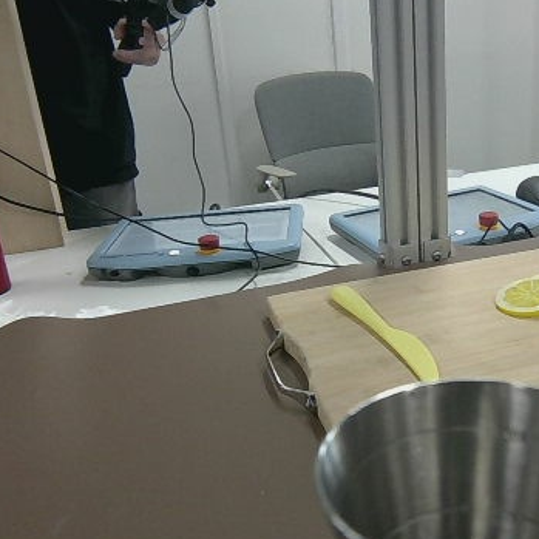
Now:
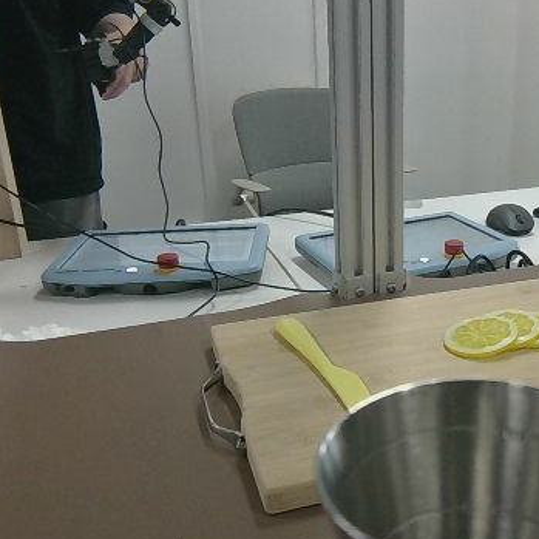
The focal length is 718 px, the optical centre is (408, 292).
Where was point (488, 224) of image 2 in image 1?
[519, 196]
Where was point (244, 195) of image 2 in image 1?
[269, 181]
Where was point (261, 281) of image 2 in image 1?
[300, 259]
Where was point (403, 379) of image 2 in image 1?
[459, 339]
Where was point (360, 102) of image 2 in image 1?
[402, 72]
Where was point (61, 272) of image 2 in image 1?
[106, 257]
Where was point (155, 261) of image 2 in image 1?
[197, 243]
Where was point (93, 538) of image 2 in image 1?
[181, 491]
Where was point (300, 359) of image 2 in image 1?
[357, 323]
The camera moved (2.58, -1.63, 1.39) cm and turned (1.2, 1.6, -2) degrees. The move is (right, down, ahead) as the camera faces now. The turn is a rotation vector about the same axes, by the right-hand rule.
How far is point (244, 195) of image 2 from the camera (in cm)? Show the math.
Same point in image 1: (269, 181)
Lens distortion: small
Without the rotation = (269, 181) rotated by (-1.2, -1.6, 2) degrees = (252, 191)
Shift in x = 252 - 244 = 8 px, too small to triangulate
Depth: about 217.3 cm
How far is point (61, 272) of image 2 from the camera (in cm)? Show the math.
Same point in image 1: (106, 257)
Lens distortion: small
Without the rotation = (106, 257) rotated by (-1.2, -1.6, 2) degrees = (84, 261)
Shift in x = 84 - 61 = 23 px
Pixels from centre = 84 - 408 = -324 px
Depth = (focal length * move right - pixels from centre * move ahead) / shift = (718 * 2.58 - (-324) * 1.39) / 23 = (1852.44 - (-450.36)) / 23 = 2302.8 / 23 = 100.1 cm
